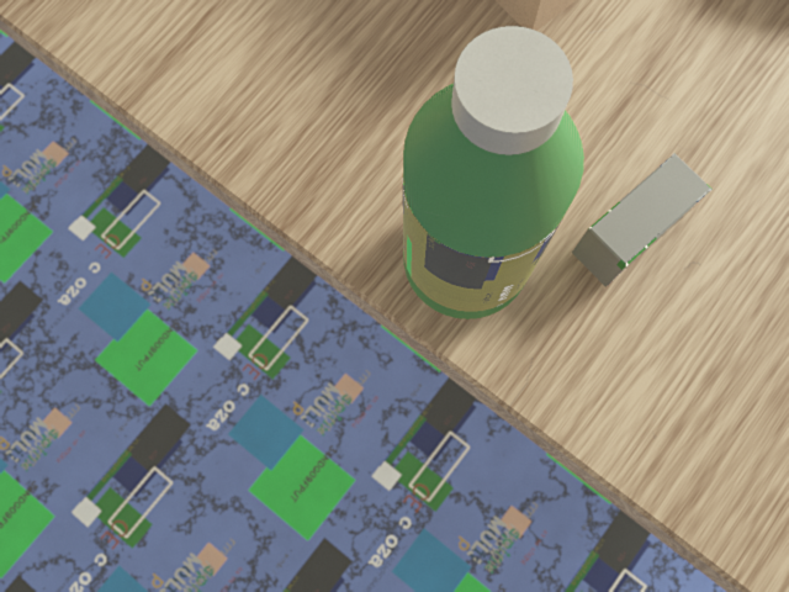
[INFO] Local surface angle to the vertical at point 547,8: 0°
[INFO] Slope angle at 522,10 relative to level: 90°
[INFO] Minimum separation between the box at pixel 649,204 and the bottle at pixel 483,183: 2 centimeters
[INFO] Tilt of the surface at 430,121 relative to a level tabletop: 63°
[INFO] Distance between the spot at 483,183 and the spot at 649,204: 12 centimeters
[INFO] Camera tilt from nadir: 14°
